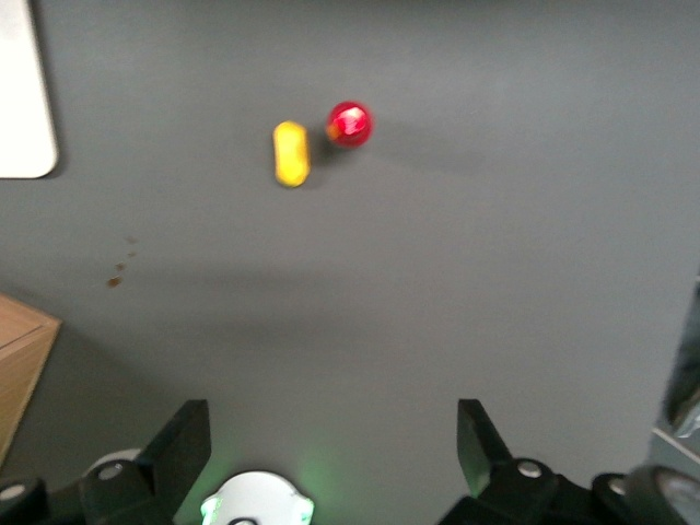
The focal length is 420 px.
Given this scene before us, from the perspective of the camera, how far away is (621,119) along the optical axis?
58.2 centimetres

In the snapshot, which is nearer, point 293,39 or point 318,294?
point 293,39

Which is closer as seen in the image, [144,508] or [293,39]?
[144,508]

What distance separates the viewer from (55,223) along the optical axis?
59.9 cm

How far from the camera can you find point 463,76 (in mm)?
561

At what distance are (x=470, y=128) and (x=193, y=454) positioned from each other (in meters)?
0.555

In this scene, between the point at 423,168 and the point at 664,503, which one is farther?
the point at 423,168

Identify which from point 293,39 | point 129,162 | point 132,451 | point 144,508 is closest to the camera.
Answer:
point 144,508

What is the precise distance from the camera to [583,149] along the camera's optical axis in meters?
0.592

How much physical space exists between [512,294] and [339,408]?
33.2 centimetres

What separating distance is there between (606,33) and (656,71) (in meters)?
0.090

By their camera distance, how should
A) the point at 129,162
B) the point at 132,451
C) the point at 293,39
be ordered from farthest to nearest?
the point at 132,451 > the point at 129,162 > the point at 293,39

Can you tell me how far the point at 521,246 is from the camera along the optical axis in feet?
2.061

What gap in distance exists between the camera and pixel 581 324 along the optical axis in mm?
666

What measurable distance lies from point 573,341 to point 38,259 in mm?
829

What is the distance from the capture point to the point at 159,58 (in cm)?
54.5

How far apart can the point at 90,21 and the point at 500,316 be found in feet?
2.292

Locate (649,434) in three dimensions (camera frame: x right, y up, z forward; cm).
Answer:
(51.3, -30.0, 72.8)

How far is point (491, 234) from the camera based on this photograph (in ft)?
2.039

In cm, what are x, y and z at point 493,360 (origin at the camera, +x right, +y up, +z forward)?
(22.4, -15.7, 67.9)

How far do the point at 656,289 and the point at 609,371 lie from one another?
0.499 feet

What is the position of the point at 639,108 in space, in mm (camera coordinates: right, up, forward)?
(394, 214, 579)

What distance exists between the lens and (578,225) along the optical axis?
0.622m
